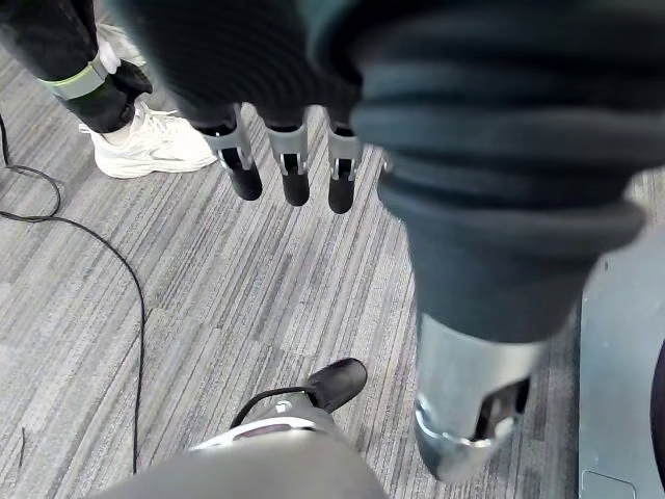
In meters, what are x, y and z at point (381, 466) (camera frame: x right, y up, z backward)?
(0.067, -0.340, -0.519)

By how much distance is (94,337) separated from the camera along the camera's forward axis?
0.547 meters

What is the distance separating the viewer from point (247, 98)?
0.069 metres

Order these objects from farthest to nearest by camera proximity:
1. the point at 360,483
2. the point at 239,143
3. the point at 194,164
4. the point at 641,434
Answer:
the point at 194,164 > the point at 641,434 > the point at 360,483 > the point at 239,143

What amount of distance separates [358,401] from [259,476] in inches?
17.82

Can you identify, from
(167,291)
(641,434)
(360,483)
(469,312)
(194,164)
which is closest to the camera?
(469,312)

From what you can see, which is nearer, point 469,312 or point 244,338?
point 469,312

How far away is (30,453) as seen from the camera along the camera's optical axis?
479 mm

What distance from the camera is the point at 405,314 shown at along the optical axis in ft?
1.994

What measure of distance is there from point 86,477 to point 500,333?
2.198 ft

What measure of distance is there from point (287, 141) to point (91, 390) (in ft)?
1.951

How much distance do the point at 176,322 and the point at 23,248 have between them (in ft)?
1.086

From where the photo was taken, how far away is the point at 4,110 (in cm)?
69.4

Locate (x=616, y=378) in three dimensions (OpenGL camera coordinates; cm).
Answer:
(43.3, -18.8, -49.2)

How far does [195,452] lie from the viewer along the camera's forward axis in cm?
14.4

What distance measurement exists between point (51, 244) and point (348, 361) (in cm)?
60.4

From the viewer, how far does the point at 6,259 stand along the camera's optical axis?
0.580 m

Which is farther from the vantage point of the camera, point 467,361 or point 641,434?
point 641,434

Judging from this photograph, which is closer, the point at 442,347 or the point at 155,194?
the point at 442,347

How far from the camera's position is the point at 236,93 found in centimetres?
6.7

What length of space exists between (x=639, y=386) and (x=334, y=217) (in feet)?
1.858

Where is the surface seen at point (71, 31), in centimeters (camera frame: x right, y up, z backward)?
(-36.0, 30.4, -41.4)

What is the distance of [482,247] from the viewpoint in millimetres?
53
